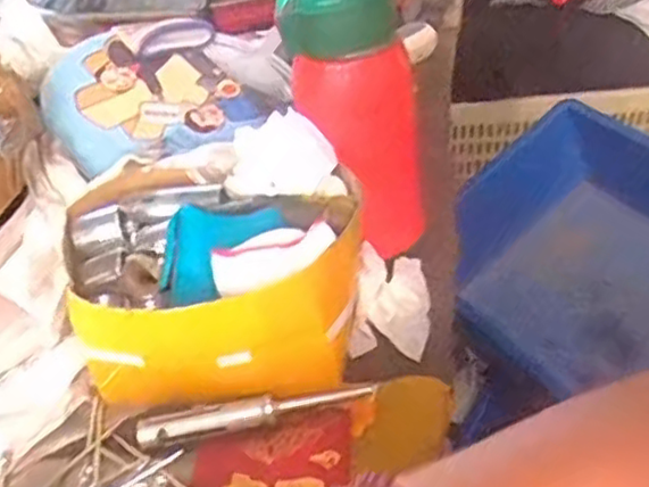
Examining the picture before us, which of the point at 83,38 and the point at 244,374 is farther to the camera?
the point at 83,38

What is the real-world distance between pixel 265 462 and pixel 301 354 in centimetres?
6.4

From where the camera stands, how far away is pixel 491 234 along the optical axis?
112.2 cm

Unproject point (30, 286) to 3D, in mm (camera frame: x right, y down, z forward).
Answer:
(-195, 28, 488)

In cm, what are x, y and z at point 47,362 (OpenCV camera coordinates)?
(-18.2, 7.8, 48.3)

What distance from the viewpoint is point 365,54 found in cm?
45.6

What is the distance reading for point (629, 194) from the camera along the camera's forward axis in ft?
3.050

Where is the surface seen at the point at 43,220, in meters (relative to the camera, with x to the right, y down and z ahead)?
(-0.185, -0.015, 0.484)

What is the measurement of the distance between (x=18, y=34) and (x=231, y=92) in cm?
17.8

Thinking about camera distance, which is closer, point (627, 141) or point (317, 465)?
point (317, 465)

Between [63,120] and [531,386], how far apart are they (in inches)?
25.01

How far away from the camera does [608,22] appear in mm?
1321

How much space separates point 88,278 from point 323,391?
0.160 m

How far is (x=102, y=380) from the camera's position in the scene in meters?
0.452

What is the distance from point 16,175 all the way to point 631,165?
696mm

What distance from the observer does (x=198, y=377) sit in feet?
1.399

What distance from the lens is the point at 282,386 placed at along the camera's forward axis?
434mm

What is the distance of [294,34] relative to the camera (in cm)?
45.4

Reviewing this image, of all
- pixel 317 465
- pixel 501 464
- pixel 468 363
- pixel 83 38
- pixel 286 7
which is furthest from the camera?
pixel 468 363

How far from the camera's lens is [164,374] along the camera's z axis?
431 mm

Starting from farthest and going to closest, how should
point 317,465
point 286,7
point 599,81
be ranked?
point 599,81 > point 286,7 > point 317,465

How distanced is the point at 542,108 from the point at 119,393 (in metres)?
1.071

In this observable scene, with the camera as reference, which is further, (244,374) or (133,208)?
(133,208)
